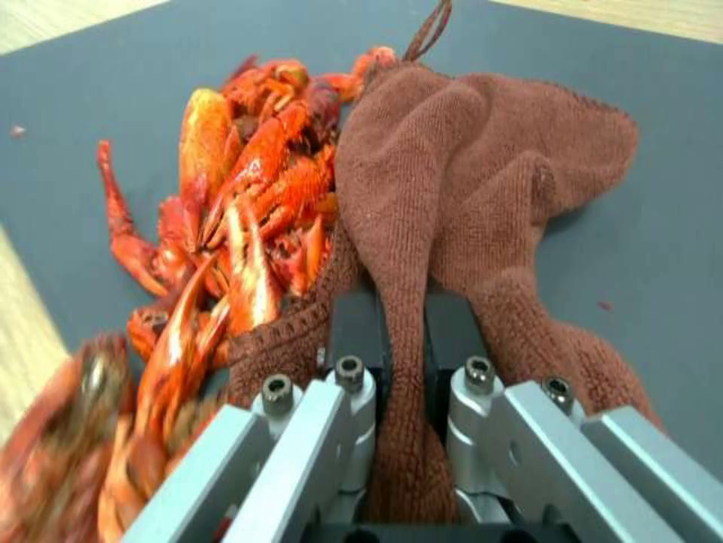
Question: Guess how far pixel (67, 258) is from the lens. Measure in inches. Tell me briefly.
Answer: Roughly 7 inches.

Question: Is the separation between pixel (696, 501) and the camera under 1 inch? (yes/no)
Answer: no

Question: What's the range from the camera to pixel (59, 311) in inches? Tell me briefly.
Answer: Roughly 6 inches from the viewpoint.

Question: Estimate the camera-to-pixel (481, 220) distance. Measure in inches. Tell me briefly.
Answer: Maybe 6 inches.

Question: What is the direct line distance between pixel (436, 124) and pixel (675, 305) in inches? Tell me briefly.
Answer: Roughly 4 inches.

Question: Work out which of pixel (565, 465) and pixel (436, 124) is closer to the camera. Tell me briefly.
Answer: Pixel (565, 465), it seems.

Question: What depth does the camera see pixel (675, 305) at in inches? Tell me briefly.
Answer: That's 6 inches.

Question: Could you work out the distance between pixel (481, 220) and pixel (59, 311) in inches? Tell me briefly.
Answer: Roughly 7 inches in a straight line.

